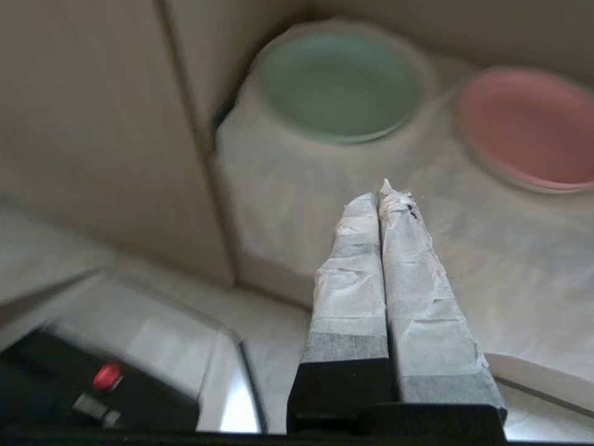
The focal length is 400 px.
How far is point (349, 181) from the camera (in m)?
0.453
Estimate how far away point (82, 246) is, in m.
0.894
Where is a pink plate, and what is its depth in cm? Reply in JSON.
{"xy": [539, 129], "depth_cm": 47.8}
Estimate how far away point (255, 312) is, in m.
0.826
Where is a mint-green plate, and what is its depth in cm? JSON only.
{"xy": [339, 82], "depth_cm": 50.7}
